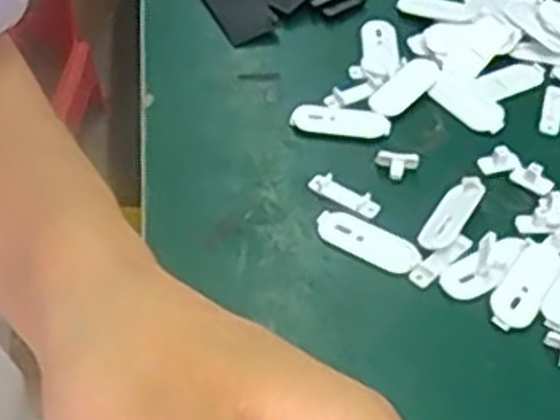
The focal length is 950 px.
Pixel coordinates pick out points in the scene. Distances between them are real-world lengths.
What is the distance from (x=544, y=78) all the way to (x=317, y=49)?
4.98 inches

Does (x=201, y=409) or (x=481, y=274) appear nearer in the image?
(x=201, y=409)

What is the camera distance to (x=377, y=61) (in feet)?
1.75

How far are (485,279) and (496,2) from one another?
0.701ft

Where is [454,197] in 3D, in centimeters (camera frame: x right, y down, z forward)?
(8.3, -0.6, 45.8)

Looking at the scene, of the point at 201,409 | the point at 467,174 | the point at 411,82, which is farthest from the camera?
the point at 411,82

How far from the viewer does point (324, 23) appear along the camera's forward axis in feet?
1.83

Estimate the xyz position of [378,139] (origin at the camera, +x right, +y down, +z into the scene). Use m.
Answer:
(0.050, -0.036, 0.485)

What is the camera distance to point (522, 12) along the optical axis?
559 millimetres

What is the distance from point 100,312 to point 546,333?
0.24m

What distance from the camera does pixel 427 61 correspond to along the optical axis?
1.736 feet

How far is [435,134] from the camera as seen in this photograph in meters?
0.49

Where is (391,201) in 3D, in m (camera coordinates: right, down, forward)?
(0.054, -0.004, 0.461)

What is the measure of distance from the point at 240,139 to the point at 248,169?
2.4 centimetres

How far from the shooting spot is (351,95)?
1.683 feet

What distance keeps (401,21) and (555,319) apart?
226 mm

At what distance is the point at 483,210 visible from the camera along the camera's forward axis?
46.0cm

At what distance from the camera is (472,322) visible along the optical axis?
1.353ft

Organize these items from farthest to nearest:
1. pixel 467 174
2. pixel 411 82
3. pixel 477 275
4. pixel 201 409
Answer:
pixel 411 82 > pixel 467 174 > pixel 477 275 > pixel 201 409

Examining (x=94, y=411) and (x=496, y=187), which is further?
(x=496, y=187)

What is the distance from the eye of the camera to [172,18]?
574 millimetres

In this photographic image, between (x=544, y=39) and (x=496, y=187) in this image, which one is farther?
(x=544, y=39)

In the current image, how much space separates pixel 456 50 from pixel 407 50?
2.7 cm
